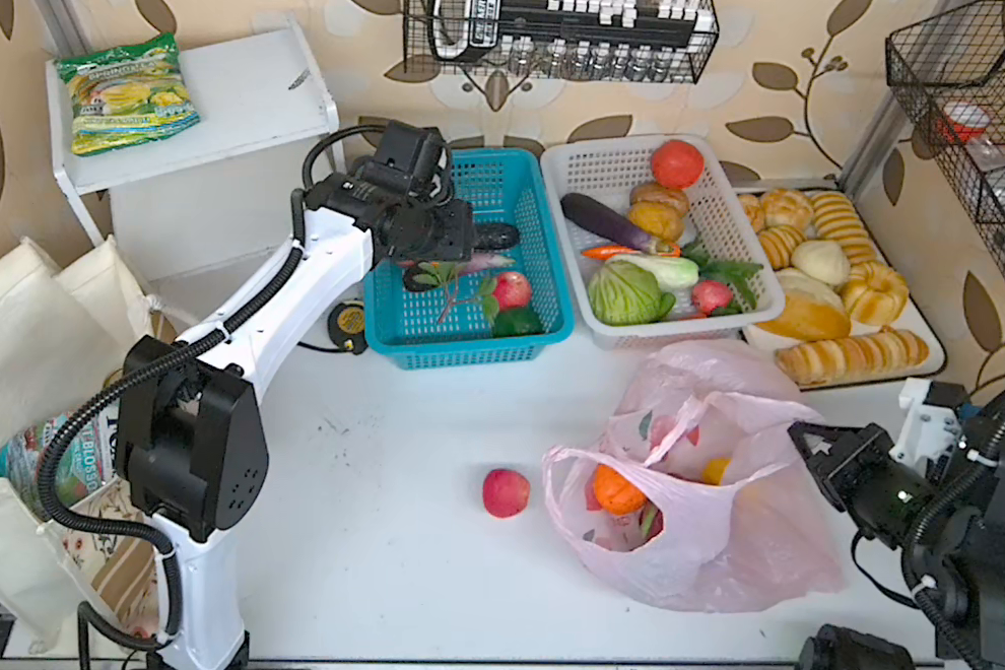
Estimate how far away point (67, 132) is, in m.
0.787
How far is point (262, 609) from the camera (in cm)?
85.5
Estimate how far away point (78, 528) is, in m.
0.486
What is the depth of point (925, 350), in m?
0.996
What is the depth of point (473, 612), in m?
0.828
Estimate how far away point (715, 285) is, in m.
1.029
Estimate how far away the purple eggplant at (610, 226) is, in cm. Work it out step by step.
True size ≈ 17.9 cm
Opposite edges: (560, 197), (660, 254)
Apparent size = √((660 - 560)² + (254 - 197)²) = 115 px
Focal length ≈ 750 px
Distance from the camera = focal length × true size / apparent size = 750 × 17.9 / 115 = 116.7 cm
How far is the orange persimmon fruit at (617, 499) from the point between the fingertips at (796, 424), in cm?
21.2
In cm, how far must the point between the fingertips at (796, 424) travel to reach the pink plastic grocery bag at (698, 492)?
12.7
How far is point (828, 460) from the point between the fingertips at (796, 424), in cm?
10.6
